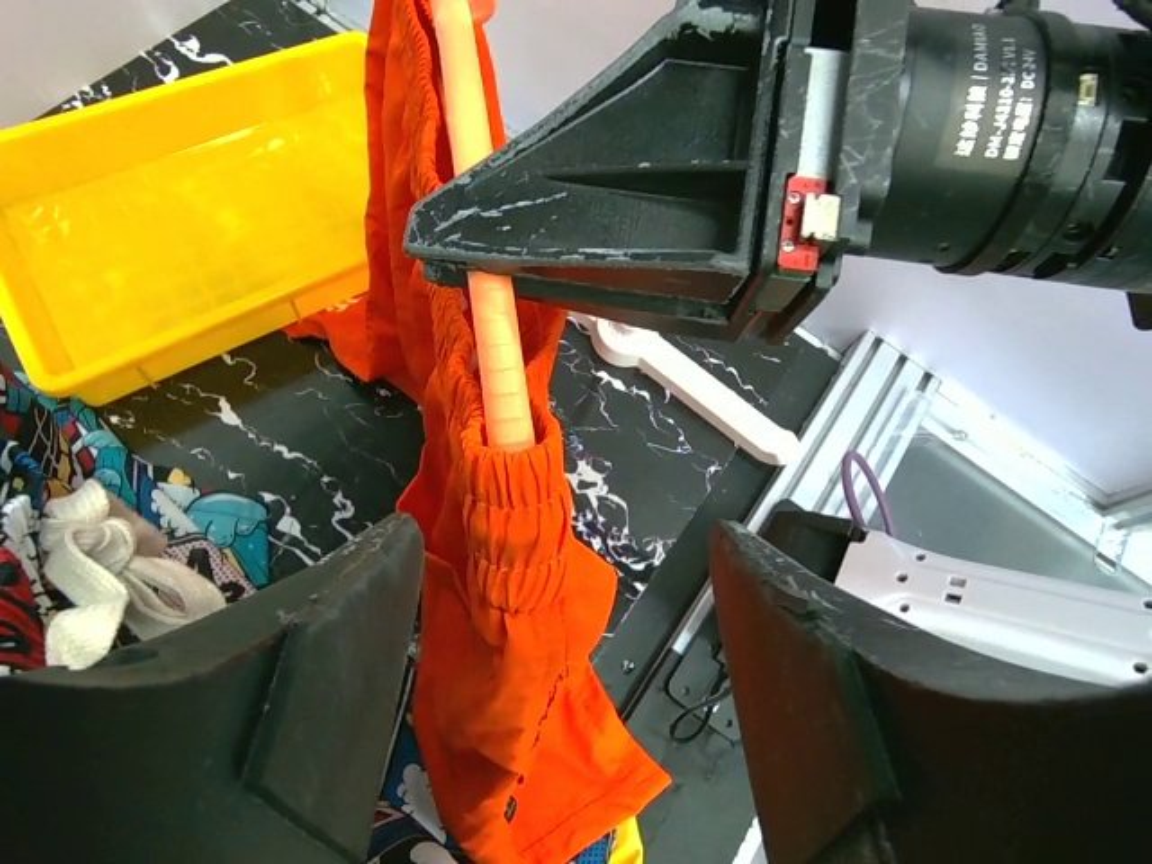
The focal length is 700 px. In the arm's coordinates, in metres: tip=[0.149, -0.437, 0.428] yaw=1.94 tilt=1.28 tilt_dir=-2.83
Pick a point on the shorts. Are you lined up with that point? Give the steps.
Shorts: pixel (513, 614)
Where the gripper would land if it went straight down: (549, 561)
Gap right in the picture ≈ -0.007 m
Gap up in the picture ≈ -0.011 m
Picture right, in the arm's axes = (cos(yaw), sin(yaw)) = (cos(1.94), sin(1.94)) = (-0.361, 0.933)
Picture up, in the arm's axes = (-sin(yaw), cos(yaw)) = (-0.933, -0.361)
Move = gap right × picture right + gap up × picture up = -0.007 × (-0.361, 0.933) + (-0.011) × (-0.933, -0.361) = (0.013, -0.003) m
New position = tip + move = (0.149, -0.437) + (0.013, -0.003) = (0.162, -0.440) m
Length of the move = √(0.013² + (-0.003)²) = 0.013 m
Lined up (within 0.02 m)? 0.013 < 0.02, so yes
